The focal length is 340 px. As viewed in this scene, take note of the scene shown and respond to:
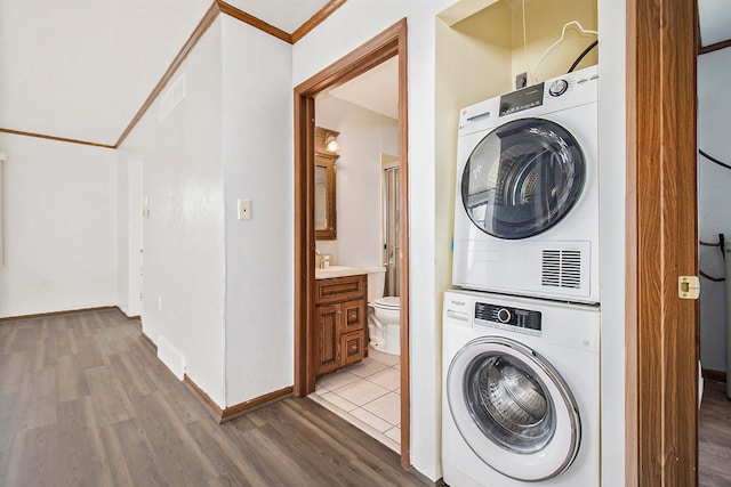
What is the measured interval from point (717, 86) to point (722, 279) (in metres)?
1.43

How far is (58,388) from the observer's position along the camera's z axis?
2416 mm

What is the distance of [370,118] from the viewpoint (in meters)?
3.72

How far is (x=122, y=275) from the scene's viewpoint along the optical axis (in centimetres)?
476

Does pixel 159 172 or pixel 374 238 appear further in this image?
pixel 374 238

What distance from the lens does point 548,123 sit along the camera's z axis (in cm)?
122

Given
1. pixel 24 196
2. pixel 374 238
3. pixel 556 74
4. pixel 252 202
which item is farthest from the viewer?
pixel 24 196

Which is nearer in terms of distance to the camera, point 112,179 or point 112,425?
point 112,425

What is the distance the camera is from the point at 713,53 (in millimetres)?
2533

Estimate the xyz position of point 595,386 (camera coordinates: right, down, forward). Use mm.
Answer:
(708, 439, 1054)

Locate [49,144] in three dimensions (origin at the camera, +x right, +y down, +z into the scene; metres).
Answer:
(-4.20, -1.32, 4.55)

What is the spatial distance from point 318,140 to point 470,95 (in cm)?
193

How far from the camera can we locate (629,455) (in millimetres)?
962

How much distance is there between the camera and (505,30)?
1.85 m

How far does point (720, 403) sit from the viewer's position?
2.15 m

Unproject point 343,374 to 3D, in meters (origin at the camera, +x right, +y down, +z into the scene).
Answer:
(-0.18, 1.03, 2.70)

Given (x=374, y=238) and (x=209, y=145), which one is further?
(x=374, y=238)

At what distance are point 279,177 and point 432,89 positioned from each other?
1179 millimetres

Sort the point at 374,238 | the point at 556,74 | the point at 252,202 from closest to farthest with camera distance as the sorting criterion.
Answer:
1. the point at 556,74
2. the point at 252,202
3. the point at 374,238

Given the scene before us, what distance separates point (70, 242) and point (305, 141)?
14.7 feet

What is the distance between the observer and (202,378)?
88.2 inches

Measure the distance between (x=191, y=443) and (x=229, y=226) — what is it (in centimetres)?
117

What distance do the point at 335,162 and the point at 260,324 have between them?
1838mm
